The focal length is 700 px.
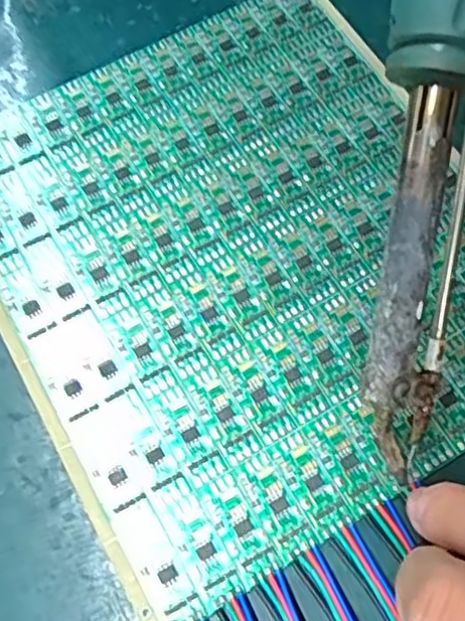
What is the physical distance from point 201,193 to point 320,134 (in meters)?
0.049

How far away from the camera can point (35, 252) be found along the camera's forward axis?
24.9 cm

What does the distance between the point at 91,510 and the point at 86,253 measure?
8.7 centimetres

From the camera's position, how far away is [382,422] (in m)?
0.184

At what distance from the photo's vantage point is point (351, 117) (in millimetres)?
258

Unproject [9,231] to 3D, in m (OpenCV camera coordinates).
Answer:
(-0.075, -0.026, 0.254)

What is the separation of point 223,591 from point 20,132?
0.180 meters

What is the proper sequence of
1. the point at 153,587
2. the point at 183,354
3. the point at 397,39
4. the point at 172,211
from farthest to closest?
the point at 172,211 → the point at 183,354 → the point at 153,587 → the point at 397,39

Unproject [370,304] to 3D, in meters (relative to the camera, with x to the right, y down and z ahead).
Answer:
(0.045, -0.002, 0.224)

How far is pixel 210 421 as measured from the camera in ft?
0.703

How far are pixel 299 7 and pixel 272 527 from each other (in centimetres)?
20.2

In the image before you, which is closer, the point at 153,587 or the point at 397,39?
the point at 397,39

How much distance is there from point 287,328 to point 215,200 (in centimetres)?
5.5

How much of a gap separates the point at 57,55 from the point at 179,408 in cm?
15.5

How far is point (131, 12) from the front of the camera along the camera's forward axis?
29.5cm

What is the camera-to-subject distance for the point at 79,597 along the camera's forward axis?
7.84 inches

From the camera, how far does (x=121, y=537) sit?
20.2 centimetres

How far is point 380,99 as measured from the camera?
0.851ft

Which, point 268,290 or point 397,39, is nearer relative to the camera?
point 397,39

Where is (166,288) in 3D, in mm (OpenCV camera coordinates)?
(-21, -7, 237)

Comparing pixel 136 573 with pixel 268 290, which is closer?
pixel 136 573

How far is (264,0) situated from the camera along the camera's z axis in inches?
11.28

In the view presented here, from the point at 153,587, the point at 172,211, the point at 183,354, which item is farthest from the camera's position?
the point at 172,211
